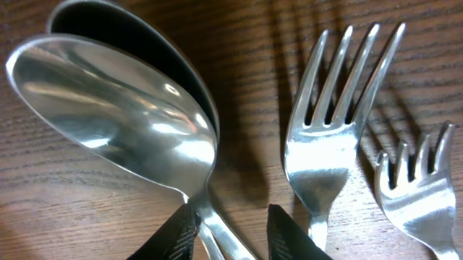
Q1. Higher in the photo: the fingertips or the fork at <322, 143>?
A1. The fork at <322, 143>

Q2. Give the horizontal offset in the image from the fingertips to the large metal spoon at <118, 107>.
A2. 36 mm to the left

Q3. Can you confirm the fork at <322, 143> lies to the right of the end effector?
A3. Yes

